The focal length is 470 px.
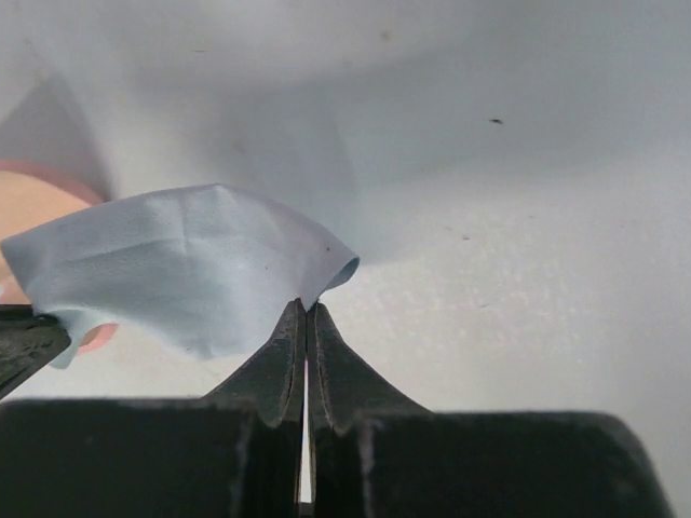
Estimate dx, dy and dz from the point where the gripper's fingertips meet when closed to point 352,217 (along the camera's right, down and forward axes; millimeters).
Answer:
(15, -34, 42)

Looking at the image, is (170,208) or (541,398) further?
(541,398)

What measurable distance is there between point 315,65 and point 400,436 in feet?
0.529

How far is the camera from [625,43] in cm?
13.6

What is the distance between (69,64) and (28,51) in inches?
1.10

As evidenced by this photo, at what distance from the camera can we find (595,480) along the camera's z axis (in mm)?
32

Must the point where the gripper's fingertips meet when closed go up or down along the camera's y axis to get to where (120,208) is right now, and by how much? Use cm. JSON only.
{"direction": "up", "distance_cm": 3.4}

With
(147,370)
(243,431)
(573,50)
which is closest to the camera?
(243,431)

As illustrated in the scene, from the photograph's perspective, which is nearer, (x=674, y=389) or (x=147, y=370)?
(x=674, y=389)

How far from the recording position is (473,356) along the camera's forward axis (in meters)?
0.198

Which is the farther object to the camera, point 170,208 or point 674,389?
point 674,389

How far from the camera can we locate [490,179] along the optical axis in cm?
16.5

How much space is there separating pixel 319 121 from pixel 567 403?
149mm

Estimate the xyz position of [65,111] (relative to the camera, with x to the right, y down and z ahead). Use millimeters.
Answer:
(-142, -75, 225)

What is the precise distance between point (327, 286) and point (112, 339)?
0.221m

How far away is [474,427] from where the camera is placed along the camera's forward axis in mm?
33

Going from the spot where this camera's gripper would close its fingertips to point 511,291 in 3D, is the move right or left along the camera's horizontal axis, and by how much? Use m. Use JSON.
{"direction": "right", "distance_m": 0.075}

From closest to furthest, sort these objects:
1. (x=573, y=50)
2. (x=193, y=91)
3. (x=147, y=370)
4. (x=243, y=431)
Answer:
1. (x=243, y=431)
2. (x=573, y=50)
3. (x=193, y=91)
4. (x=147, y=370)

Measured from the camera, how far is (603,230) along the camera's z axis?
159mm

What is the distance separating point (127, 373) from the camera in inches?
11.99

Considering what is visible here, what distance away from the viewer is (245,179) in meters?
0.202

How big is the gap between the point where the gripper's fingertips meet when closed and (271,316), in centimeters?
1.2

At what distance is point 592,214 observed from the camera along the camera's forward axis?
0.519 feet

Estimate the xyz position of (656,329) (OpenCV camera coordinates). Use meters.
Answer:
(0.107, 0.024, 0.167)

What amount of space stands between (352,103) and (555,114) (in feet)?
0.221

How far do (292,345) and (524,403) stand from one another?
135mm

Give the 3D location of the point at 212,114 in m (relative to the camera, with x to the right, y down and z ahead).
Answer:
(-0.057, -0.062, 0.195)
